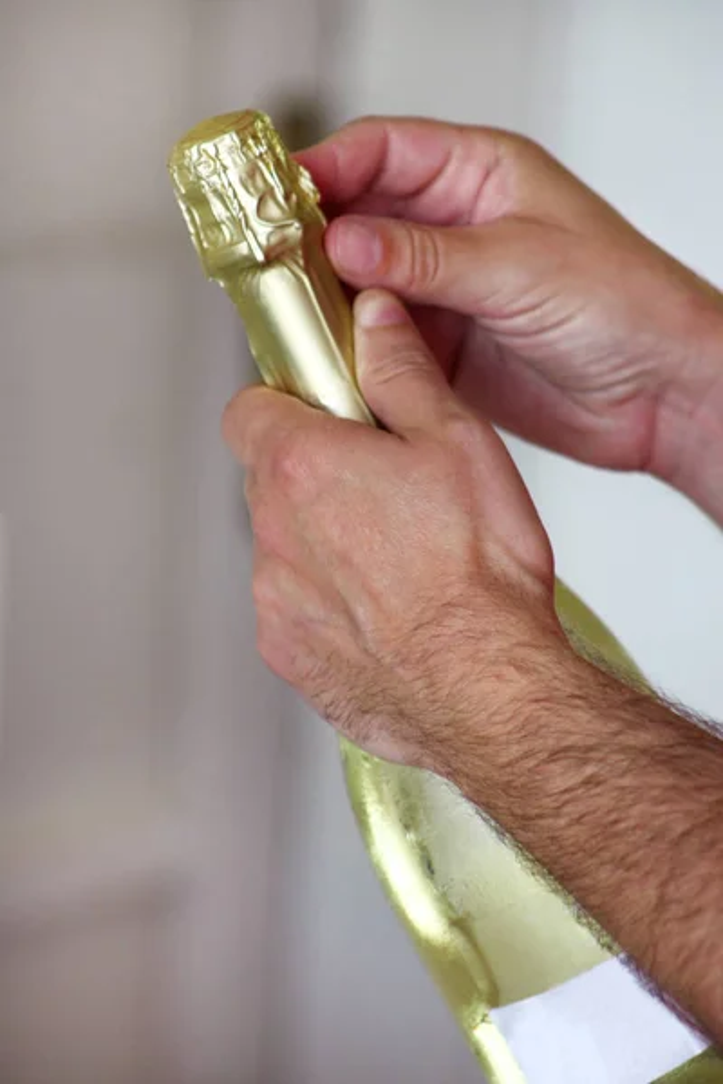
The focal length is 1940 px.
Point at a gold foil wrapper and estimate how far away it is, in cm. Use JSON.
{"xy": [268, 257], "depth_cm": 59.1}
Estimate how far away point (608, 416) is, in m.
0.817
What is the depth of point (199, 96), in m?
0.734
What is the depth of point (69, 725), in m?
0.784
